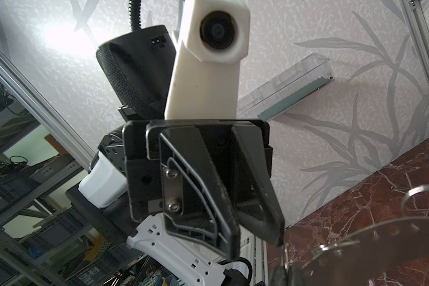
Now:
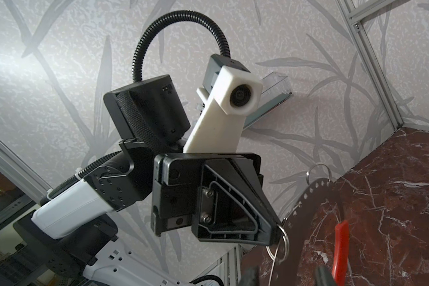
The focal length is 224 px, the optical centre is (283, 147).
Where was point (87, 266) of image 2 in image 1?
[129, 237]
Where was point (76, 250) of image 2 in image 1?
[120, 221]
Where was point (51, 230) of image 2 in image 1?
[94, 199]
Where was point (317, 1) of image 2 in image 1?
out of view
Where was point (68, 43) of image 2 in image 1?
[114, 19]
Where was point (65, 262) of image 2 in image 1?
[110, 231]
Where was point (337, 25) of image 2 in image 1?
[389, 2]
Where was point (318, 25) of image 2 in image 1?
[367, 1]
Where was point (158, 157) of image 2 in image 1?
moved
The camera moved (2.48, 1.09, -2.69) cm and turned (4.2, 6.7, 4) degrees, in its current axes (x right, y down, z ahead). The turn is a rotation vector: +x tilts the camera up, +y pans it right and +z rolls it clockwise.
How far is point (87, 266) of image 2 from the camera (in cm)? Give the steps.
Same point in image 1: (129, 237)
Lens distortion: small, but non-square pixels can throw off triangulation
Depth ≈ 38.2 cm
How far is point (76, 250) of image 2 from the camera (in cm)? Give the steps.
Same point in image 1: (120, 221)
Lens distortion: small, but non-square pixels can throw off triangulation
Depth ≈ 37.2 cm
